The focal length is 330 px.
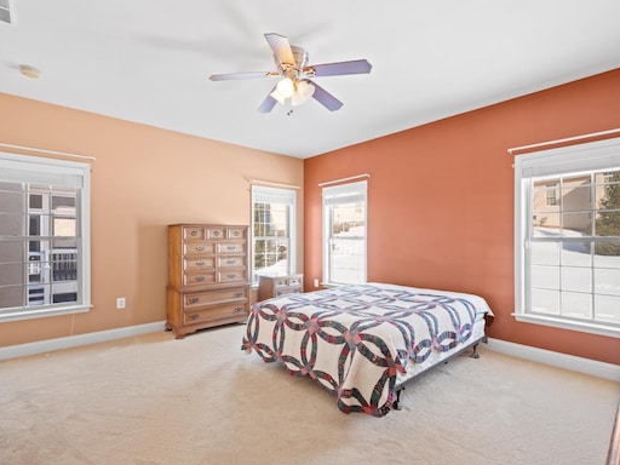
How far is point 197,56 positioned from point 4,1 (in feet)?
3.89

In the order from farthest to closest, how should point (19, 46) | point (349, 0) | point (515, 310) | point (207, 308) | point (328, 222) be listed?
1. point (328, 222)
2. point (207, 308)
3. point (515, 310)
4. point (19, 46)
5. point (349, 0)

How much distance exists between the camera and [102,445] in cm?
187

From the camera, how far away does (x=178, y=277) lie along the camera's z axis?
13.1ft

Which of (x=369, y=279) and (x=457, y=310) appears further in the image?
(x=369, y=279)

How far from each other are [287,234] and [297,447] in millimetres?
4031

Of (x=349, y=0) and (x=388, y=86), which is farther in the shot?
(x=388, y=86)

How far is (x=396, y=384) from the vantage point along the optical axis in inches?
91.7

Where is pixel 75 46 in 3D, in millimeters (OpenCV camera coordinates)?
(-1804, -1424, 2506)

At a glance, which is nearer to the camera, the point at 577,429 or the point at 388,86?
the point at 577,429

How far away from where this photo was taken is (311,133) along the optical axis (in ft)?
14.9

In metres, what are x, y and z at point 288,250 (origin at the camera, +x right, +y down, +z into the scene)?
(-0.38, 0.31, 5.69)

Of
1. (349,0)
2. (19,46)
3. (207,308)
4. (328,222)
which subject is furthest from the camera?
(328,222)

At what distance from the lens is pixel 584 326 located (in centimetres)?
303

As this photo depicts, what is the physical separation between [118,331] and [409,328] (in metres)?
3.38

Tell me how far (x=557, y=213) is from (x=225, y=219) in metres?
4.00

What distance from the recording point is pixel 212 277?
4.23m

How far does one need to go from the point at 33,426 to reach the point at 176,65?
9.38 ft

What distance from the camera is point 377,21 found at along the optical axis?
7.51ft

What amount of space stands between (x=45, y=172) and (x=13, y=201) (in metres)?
0.42

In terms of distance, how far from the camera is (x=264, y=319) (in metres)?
3.06

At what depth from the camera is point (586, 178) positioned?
3142 millimetres

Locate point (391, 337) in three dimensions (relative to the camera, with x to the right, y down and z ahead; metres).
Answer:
(0.57, 0.74, 2.31)
